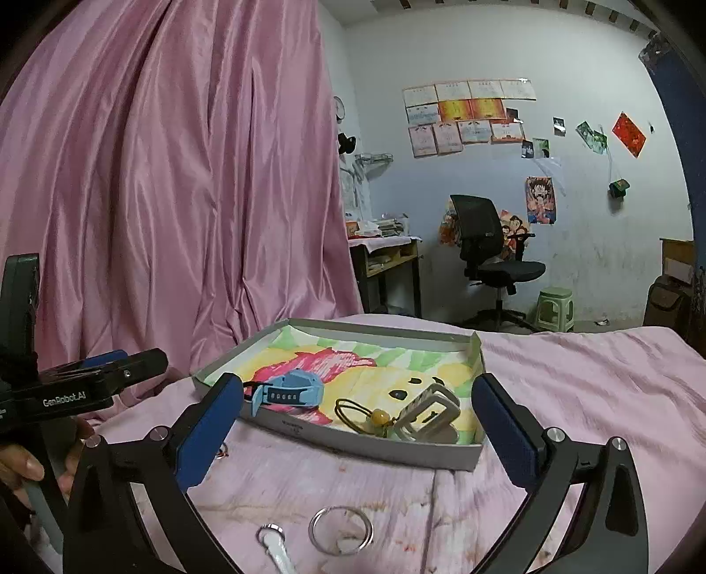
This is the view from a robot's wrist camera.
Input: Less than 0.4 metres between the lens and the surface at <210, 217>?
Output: nope
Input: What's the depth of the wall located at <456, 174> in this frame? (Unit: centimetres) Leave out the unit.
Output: 186.5
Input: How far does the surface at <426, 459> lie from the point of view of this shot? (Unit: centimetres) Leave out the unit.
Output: 20.4
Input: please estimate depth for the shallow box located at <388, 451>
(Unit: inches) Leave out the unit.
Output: 8.4
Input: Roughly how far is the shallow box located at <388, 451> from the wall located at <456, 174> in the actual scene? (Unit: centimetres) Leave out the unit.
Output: 212.9
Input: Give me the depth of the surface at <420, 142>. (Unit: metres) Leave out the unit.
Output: 1.913
